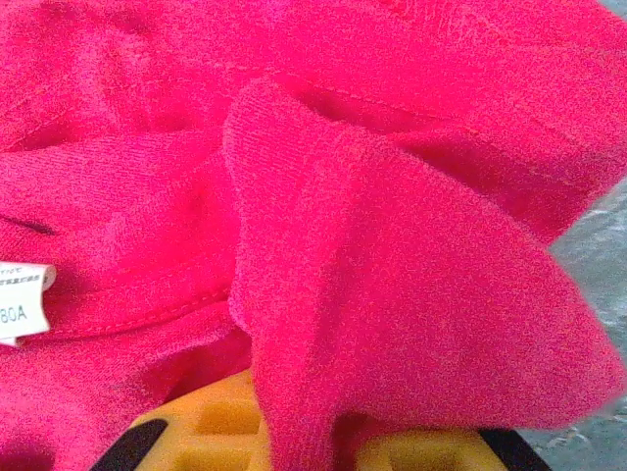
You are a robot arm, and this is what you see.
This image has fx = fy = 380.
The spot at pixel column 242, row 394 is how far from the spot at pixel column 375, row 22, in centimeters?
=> 8.3
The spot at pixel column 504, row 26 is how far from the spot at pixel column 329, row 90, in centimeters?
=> 4.0
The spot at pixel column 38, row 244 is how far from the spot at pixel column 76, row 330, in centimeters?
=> 2.5
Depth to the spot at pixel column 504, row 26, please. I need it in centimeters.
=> 8.2
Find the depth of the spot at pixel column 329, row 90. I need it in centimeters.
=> 9.2
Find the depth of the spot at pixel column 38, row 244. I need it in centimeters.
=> 9.9
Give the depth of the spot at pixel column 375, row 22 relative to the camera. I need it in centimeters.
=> 8.5
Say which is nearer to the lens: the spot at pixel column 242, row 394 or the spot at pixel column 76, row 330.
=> spot at pixel column 242, row 394
